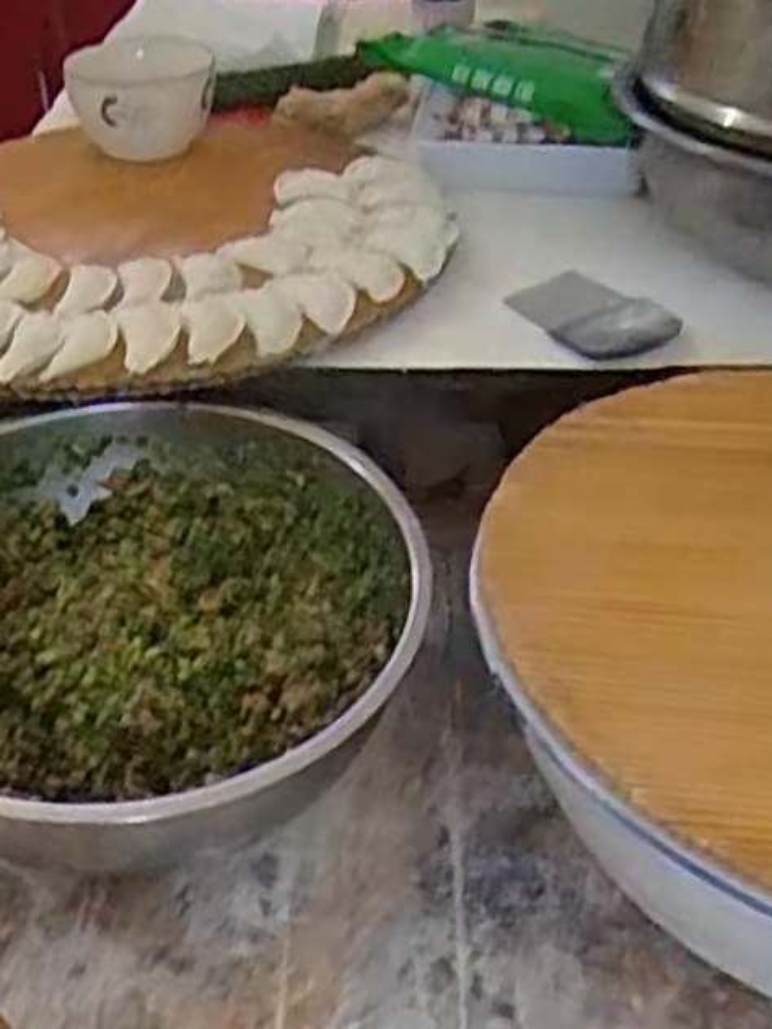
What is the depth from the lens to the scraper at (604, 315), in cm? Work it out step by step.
Edges: (518, 291), (664, 346)
True size parallel to the image plane ≈ 9.9 cm
Size in pixels = √((664 - 518)² + (346 - 291)²) = 156 px
Focal length ≈ 1210 px
Depth = focal length × true size / size in pixels = 1210 × 9.9 / 156 = 76.8 cm
